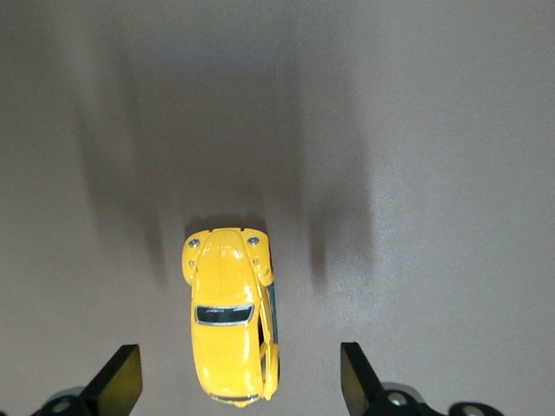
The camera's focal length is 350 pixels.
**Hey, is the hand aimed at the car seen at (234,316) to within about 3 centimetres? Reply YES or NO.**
YES

